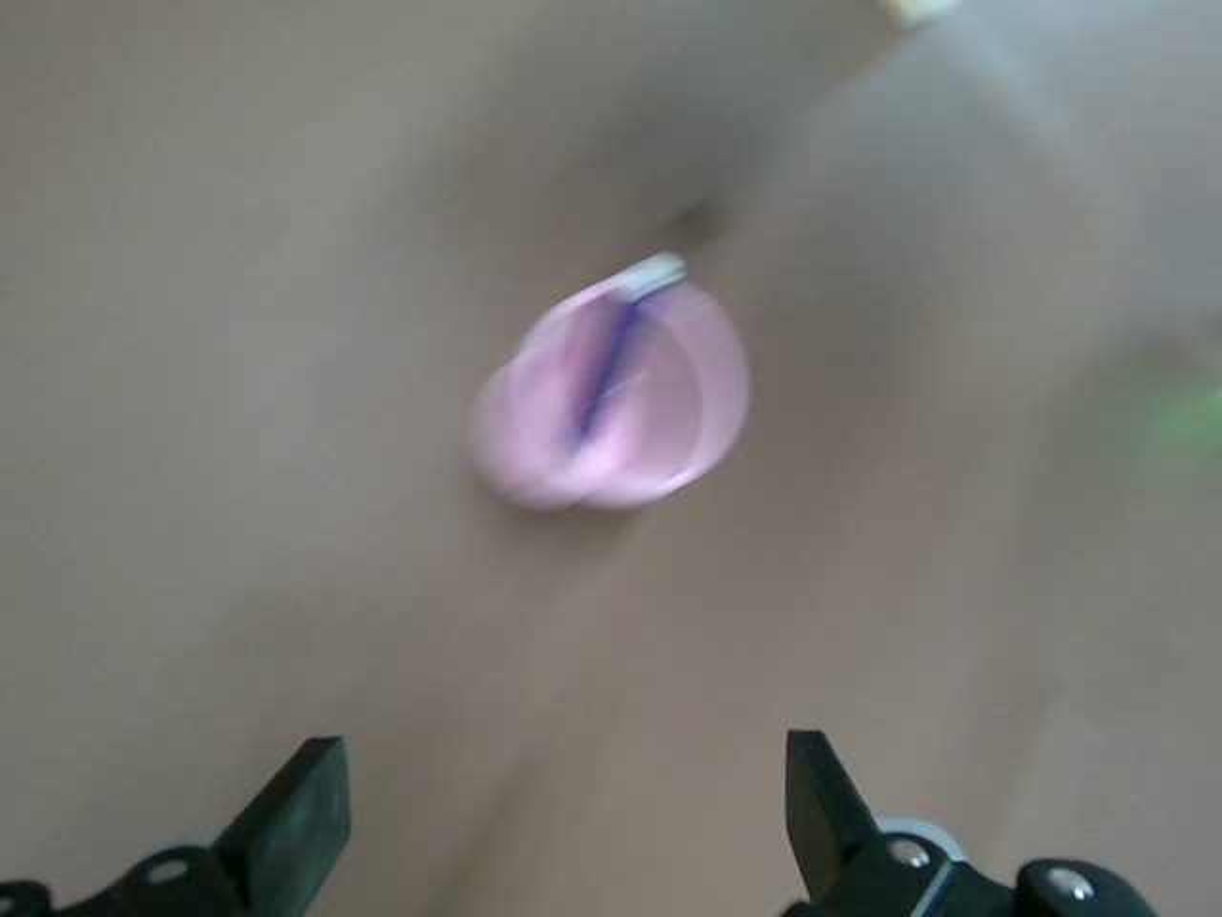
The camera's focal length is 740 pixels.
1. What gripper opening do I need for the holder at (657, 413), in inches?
Something like 4.6 in.
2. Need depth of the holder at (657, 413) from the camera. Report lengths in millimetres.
It's 404 mm away.
